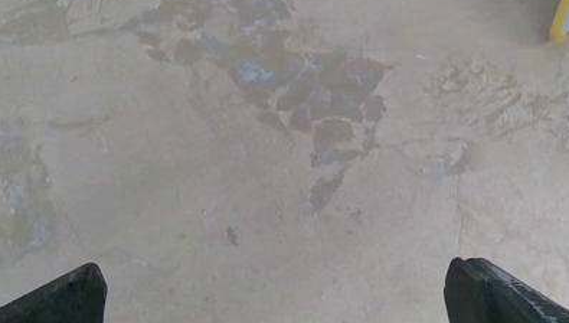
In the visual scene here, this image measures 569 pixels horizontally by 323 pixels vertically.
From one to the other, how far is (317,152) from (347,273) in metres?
0.079

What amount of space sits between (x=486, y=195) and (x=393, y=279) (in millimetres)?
90

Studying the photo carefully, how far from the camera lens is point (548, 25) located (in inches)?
18.41

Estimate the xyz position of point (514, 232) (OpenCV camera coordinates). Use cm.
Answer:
(15.4, 4.7, 40.2)

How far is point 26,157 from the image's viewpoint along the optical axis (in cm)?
35.9

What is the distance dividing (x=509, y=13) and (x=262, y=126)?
0.218 metres

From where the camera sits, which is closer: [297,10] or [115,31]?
[115,31]

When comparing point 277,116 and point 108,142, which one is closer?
point 108,142

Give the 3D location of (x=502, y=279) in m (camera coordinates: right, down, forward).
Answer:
(0.046, 0.025, 0.127)

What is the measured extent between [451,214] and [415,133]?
5.9cm

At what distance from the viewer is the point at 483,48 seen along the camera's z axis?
447 mm

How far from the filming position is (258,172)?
38.2 centimetres

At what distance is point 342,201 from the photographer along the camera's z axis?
1.268 feet

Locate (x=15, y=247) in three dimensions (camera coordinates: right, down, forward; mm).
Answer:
(-145, 46, 341)

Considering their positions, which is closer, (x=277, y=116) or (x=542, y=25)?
(x=277, y=116)

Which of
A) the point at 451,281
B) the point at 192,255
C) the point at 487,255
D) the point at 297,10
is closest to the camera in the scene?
the point at 451,281

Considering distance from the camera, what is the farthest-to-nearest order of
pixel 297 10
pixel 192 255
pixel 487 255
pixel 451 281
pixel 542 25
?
pixel 542 25, pixel 297 10, pixel 487 255, pixel 192 255, pixel 451 281

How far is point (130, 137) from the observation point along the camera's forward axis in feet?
1.227

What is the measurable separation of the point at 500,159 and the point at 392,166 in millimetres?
81

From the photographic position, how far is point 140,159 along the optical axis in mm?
371

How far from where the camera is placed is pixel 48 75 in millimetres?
377

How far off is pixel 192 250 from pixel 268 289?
0.049m

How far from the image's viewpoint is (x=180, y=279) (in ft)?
1.154
